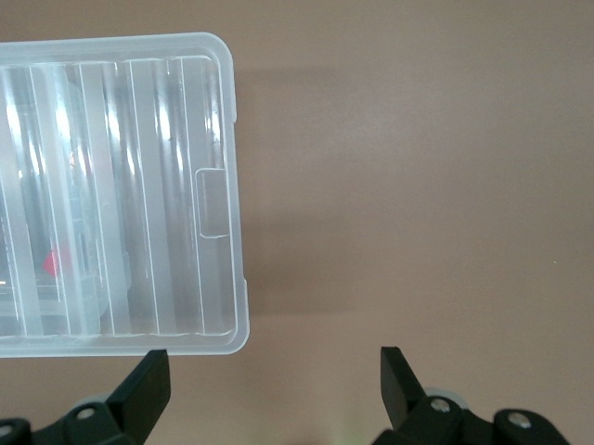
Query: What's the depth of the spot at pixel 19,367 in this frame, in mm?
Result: 664 mm.
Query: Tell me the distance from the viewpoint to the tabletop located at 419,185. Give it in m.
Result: It's 0.598 m away.
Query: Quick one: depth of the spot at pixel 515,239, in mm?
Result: 606 mm or so.
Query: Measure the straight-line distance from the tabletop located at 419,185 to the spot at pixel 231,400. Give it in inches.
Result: It comes to 20.3 in.
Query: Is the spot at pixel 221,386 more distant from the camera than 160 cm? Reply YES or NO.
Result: NO.
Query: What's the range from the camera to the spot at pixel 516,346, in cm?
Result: Close to 63.4 cm.
